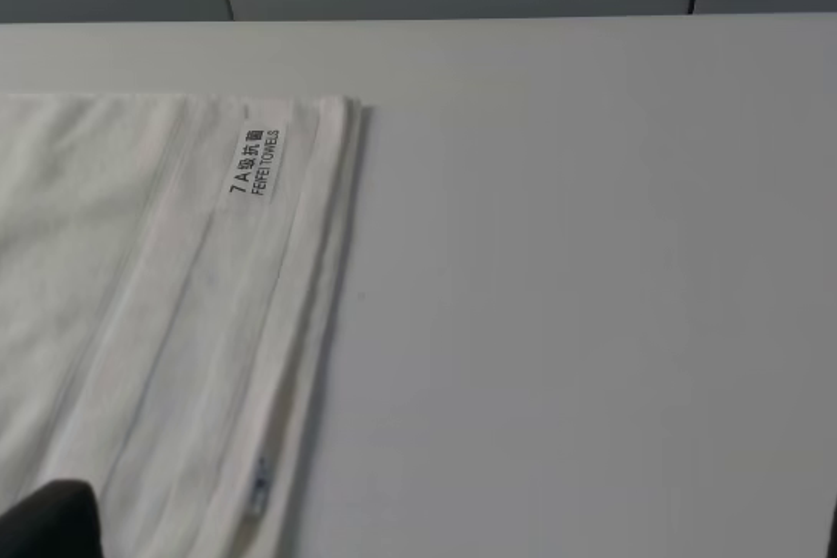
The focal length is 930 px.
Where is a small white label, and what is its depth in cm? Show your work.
Pixel: (254, 169)
Opposite edges: (234, 159), (279, 168)
Apparent size = √((279 − 234)² + (168 − 159)²) = 46 px
Physical size ≈ 2.9 cm
Depth = focal length × physical size ÷ apparent size = 930 × 2.9 ÷ 46 = 58.6 cm
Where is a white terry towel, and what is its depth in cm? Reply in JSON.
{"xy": [142, 246], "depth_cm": 51.5}
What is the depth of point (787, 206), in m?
0.51
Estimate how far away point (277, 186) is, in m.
0.54
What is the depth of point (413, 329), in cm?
46.8
